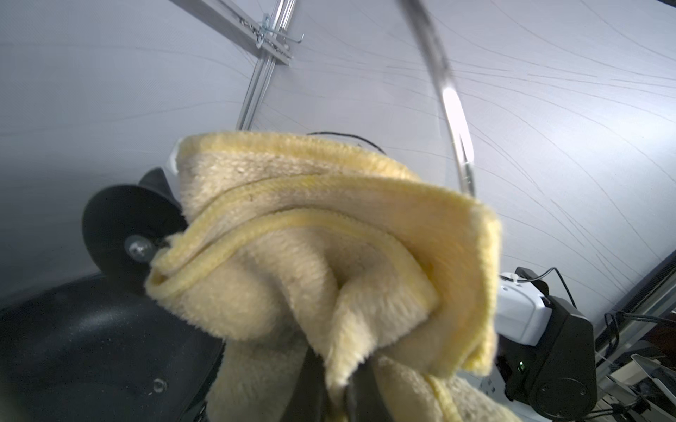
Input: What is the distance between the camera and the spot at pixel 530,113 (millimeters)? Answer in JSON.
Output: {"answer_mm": 497}
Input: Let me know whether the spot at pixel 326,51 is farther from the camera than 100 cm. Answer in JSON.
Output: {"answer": false}
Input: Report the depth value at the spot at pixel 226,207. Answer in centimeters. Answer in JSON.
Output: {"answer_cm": 7.1}
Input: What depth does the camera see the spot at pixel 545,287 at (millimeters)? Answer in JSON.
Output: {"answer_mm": 272}
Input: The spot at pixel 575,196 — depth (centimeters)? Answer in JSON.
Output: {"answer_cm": 49.4}
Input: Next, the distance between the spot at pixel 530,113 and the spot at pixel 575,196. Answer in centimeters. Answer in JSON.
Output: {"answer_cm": 18.9}
